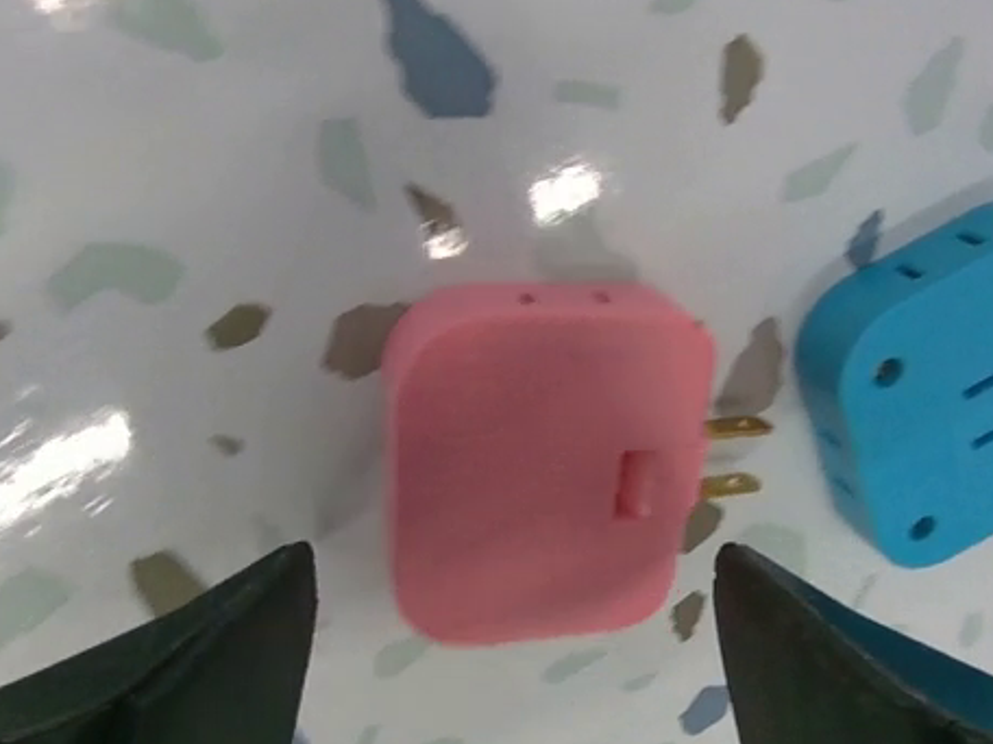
<question>If paper is unrolled rightward across the image from beyond both, which of the blue plug at (961, 394) or the pink plug at (545, 462) vanishes under it second?</question>
<answer>the blue plug</answer>
<question>If paper is unrolled rightward across the image from beyond both, which of the blue plug at (961, 394) or the pink plug at (545, 462) vanishes under it second?</question>
<answer>the blue plug</answer>
